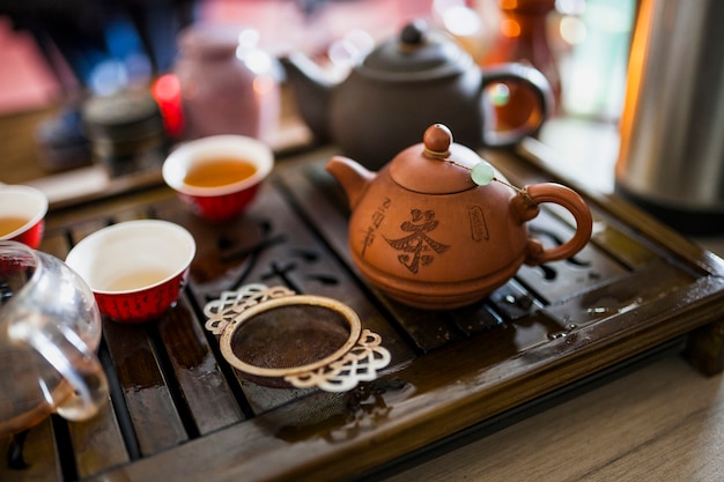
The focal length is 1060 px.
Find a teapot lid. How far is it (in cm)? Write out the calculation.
Location: (416, 56)
Endpoints: (362, 61), (466, 52)
Size in pixels = √((466 - 362)² + (61 - 52)²) = 104 px
Physical size ≈ 6.3 cm
Depth = focal length × physical size / size in pixels = 1060 × 6.3 / 104 = 64.2 cm
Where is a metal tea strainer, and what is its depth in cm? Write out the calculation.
Location: (294, 340)
Endpoints: (204, 312), (389, 363)
Size in pixels = √((389 - 204)² + (363 - 312)²) = 192 px
Physical size ≈ 9.9 cm
Depth = focal length × physical size / size in pixels = 1060 × 9.9 / 192 = 54.7 cm
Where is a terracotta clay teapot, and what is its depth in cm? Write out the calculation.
Location: (412, 97)
Endpoints: (296, 99), (551, 93)
Size in pixels = √((551 - 296)² + (99 - 93)²) = 255 px
Physical size ≈ 15.4 cm
Depth = focal length × physical size / size in pixels = 1060 × 15.4 / 255 = 64.0 cm
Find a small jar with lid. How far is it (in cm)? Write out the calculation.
Location: (227, 82)
Endpoints: (197, 24), (256, 138)
Size in pixels = √((256 - 197)² + (138 - 24)²) = 128 px
Physical size ≈ 8.9 cm
Depth = focal length × physical size / size in pixels = 1060 × 8.9 / 128 = 73.7 cm
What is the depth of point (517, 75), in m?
0.658
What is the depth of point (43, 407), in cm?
50.9
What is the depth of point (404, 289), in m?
0.543
